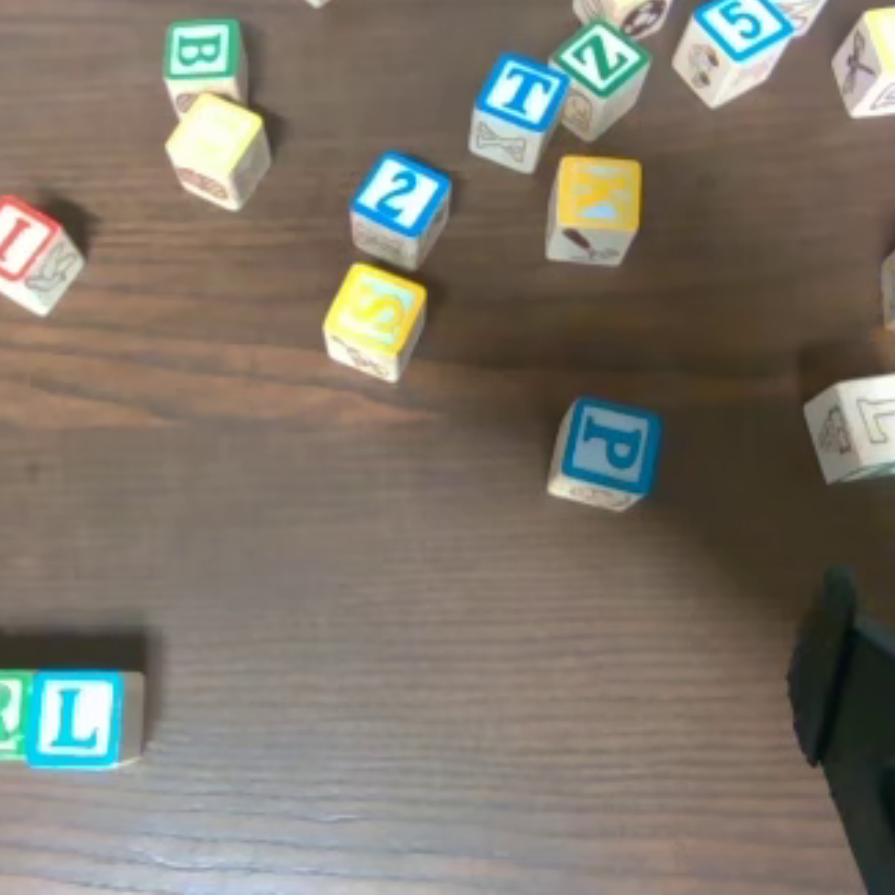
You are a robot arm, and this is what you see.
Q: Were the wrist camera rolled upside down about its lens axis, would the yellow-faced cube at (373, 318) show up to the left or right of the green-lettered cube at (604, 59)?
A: Right
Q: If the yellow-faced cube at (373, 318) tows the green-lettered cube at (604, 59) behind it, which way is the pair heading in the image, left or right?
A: Left
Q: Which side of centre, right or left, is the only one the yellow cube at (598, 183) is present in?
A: Right
